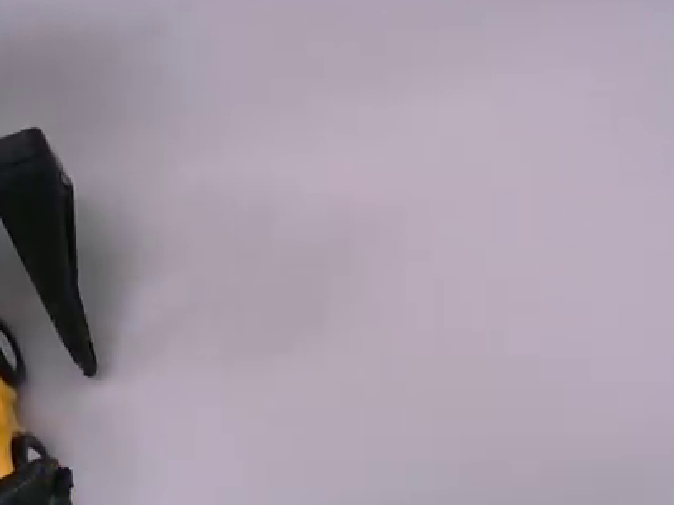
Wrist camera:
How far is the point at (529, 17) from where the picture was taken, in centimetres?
I'd estimate 35.0 cm.
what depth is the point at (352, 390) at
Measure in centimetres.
Depth: 24.4 cm.
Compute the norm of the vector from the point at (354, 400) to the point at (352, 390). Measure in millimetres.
Around 4 mm, point to point.
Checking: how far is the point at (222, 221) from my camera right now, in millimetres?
That's 282 mm.
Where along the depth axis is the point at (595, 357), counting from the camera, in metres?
Roughly 0.251 m from the viewpoint.
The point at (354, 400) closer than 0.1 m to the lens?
no
